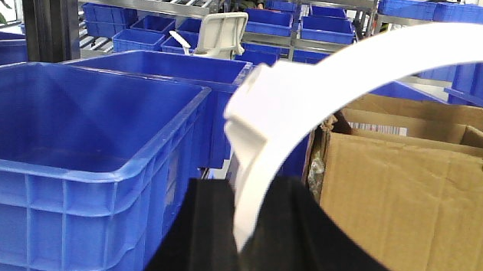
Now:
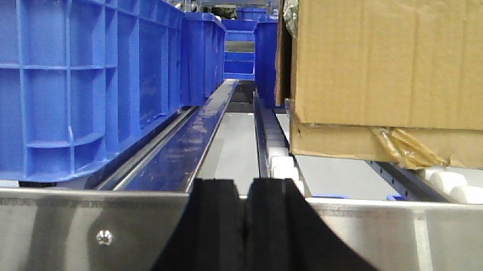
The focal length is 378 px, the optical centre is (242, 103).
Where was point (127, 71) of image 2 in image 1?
[155, 215]
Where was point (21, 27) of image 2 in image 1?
[64, 241]
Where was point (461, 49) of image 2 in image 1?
[479, 245]
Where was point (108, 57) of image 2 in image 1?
[139, 229]
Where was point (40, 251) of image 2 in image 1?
out of view
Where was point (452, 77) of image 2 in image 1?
[466, 269]
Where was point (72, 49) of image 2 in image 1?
[108, 251]
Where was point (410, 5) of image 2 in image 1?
[435, 196]
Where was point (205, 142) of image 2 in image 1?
hidden
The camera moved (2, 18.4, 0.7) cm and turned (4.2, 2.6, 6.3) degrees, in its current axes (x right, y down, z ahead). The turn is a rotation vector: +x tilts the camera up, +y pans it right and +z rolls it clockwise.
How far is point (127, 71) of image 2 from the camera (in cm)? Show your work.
In image 1: (155, 215)
Lens distortion: small
Without the rotation = (155, 215) rotated by (-4.2, -2.6, -6.3) degrees = (149, 258)
Parallax in y = 258 - 71 = 187 px
Pixels from centre = 258 - 103 = 155 px
Depth = (focal length × move down - pixels from centre × move ahead) / parallax = (378 × 18.4 - 155 × 0.7) / 187 = (6955.2 - 108.5) / 187 = 6846.7 / 187 = 36.6 cm
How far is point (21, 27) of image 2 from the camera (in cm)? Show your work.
In image 1: (64, 241)
Lens distortion: small
Without the rotation = (64, 241) rotated by (-4.2, -2.6, -6.3) degrees = (55, 298)
Parallax in y = 298 - 27 = 271 px
Pixels from centre = 298 - 103 = 195 px
Depth = (focal length × move down - pixels from centre × move ahead) / parallax = (378 × 18.4 - 195 × 0.7) / 271 = (6955.2 - 136.5) / 271 = 6818.7 / 271 = 25.2 cm
